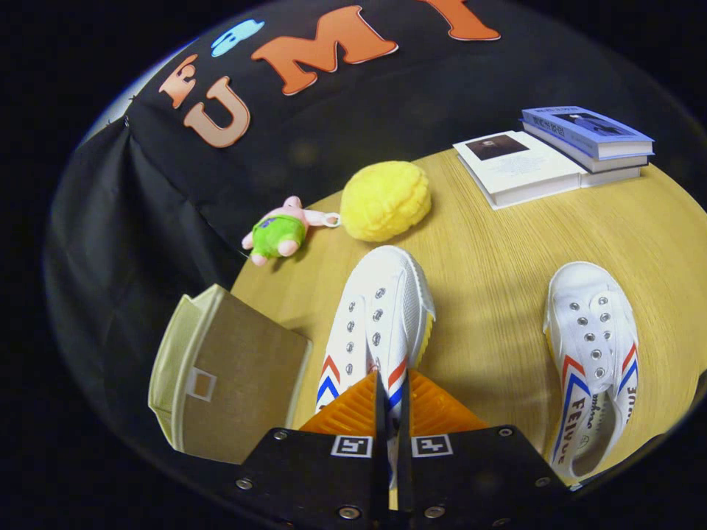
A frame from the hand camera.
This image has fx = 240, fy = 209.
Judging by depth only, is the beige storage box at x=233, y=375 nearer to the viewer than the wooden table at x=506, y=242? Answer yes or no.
yes
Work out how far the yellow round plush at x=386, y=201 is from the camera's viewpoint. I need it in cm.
That's 33.4 centimetres.
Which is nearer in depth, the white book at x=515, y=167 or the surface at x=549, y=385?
The surface at x=549, y=385.
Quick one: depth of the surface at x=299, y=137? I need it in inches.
Approximately 26.2 inches.
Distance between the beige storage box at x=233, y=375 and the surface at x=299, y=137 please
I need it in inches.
roughly 29.7 inches
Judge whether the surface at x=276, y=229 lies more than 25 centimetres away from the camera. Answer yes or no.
yes
